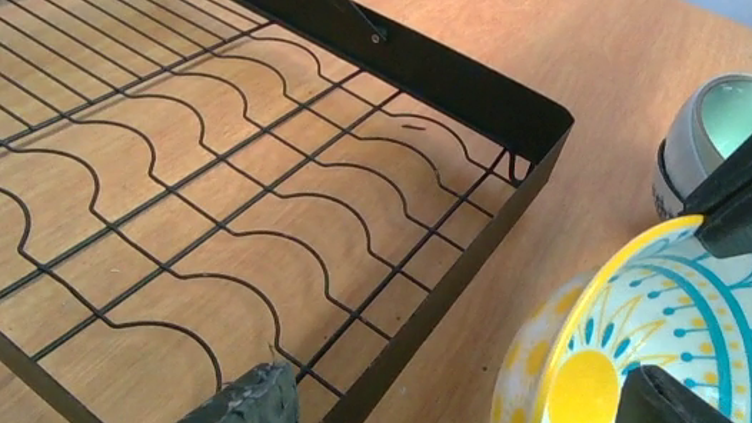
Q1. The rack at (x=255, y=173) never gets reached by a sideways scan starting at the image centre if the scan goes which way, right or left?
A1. right

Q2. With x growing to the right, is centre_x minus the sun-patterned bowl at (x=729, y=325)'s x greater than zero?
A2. no

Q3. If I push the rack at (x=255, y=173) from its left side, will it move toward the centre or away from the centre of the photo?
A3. toward the centre

